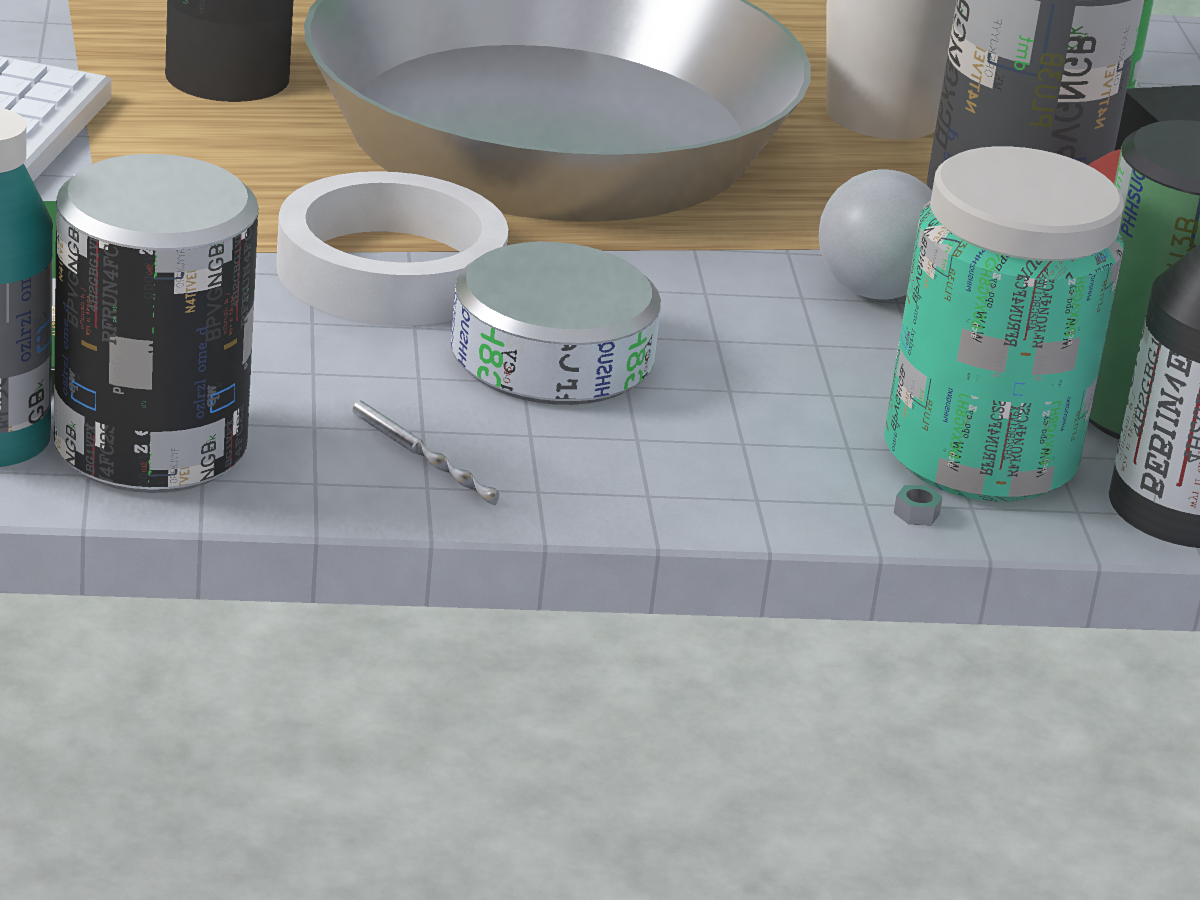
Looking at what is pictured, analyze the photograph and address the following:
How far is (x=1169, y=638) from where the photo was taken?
2806 mm

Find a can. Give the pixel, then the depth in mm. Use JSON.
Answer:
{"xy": [555, 323], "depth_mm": 1255}

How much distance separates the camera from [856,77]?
1513mm

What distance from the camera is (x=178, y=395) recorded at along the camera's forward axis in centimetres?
115.8

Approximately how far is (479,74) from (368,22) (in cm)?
6.0

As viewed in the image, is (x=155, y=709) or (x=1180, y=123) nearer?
(x=1180, y=123)

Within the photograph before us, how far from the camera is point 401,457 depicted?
1.221 meters

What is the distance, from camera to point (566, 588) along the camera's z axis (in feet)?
3.888

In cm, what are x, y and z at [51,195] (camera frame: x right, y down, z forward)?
(-24.4, -11.3, 138.7)

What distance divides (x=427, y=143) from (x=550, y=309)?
0.524ft

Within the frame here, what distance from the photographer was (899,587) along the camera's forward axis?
1.199 m

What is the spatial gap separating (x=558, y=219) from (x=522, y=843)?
3.686ft

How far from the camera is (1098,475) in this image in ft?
4.143

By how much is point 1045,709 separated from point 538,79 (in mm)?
1289

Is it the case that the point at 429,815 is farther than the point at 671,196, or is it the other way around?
the point at 429,815

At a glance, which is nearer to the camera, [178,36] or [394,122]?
[394,122]

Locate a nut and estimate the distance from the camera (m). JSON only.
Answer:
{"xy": [918, 505], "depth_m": 1.212}

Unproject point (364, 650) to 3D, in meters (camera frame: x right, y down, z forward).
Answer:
(-0.201, 0.171, 2.665)

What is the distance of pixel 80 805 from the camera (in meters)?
2.444
